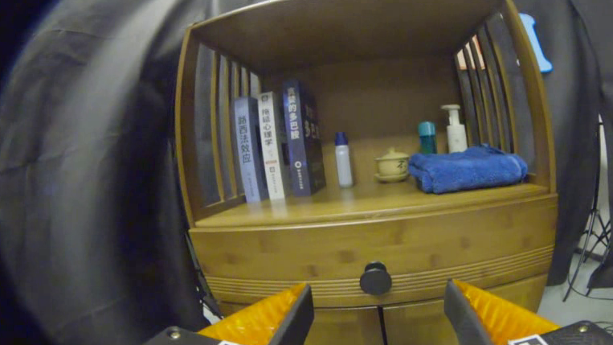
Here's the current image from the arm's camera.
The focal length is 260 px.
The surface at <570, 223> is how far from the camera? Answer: 62.0 cm.
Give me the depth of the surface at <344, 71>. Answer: About 65.1 cm.
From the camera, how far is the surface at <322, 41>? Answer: About 50.9 cm.
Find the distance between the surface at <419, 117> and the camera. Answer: The depth is 61.3 cm.
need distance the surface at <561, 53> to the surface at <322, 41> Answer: 85.8 cm or so.
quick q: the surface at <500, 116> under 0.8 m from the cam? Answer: Yes.
